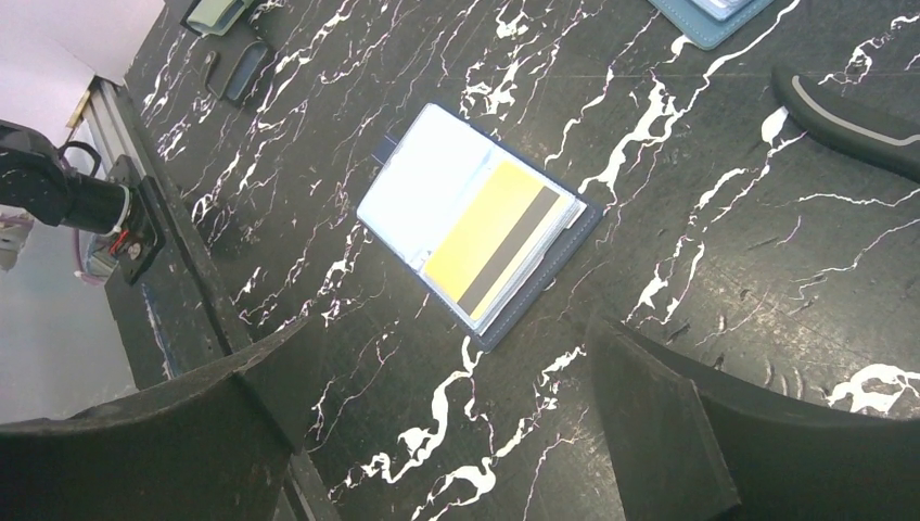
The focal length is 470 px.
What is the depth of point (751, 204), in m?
0.221
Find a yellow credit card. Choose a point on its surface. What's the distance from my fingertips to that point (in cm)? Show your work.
Where the fingertips would meet: at (454, 325), depth ≈ 14.9 cm
Yellow credit card: at (515, 206), depth ≈ 27.5 cm
Forward = object depth − fingertip depth = 27.5 − 14.9 = 12.6 cm
Right of the fingertips ≈ 3.4 cm
Down from the fingertips ≈ -5.3 cm
Straight-line distance = √(forward² + right² + down²) = √(12.6² + 3.4² + (-5.3)²) = 14.1 cm
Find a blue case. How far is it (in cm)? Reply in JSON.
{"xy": [704, 29], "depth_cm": 24.7}
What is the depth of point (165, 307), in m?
0.480
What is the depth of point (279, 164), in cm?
42.8
